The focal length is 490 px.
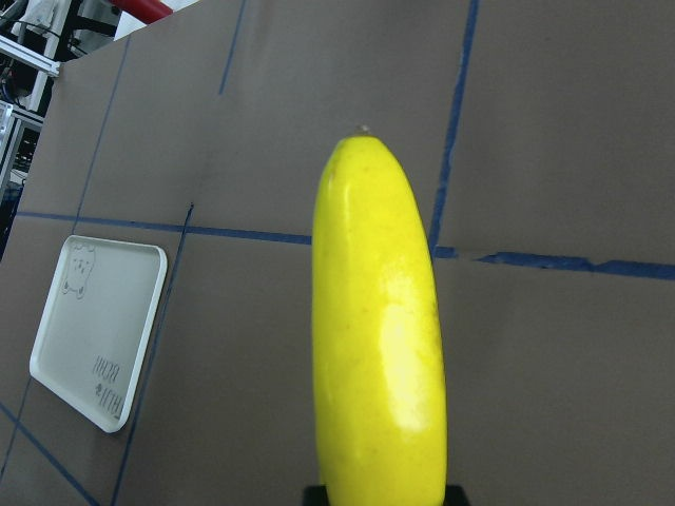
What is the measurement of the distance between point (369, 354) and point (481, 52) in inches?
15.36

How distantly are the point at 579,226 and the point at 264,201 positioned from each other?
36.1cm

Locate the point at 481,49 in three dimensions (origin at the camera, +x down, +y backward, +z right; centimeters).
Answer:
(-18.4, -44.4, 13.0)

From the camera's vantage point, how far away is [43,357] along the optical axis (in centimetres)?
89.6

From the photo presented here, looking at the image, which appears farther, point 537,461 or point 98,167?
point 98,167

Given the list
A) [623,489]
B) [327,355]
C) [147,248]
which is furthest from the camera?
[147,248]

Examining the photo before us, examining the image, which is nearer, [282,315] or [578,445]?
[578,445]

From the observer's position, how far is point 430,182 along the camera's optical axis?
44.5 cm

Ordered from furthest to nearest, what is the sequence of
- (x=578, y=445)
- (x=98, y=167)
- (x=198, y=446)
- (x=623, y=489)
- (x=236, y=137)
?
(x=98, y=167) → (x=236, y=137) → (x=198, y=446) → (x=578, y=445) → (x=623, y=489)

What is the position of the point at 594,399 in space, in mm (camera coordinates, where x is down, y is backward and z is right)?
(97, -321, 168)

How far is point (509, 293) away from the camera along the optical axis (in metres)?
0.374

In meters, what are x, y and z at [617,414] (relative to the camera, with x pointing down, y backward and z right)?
(0.105, -0.311, 0.178)

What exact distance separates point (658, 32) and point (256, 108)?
17.95 inches

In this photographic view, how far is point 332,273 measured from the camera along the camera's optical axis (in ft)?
0.491

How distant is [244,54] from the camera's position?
2.312 ft

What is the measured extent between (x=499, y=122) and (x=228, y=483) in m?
0.450

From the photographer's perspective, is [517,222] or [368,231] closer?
[368,231]

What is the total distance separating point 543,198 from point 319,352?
0.288m

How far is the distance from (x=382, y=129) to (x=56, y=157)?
948 millimetres

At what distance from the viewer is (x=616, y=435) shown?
30.9cm

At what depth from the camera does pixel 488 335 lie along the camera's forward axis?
0.377 m

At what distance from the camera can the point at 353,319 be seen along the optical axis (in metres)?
0.141

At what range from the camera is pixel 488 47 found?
1.440 ft
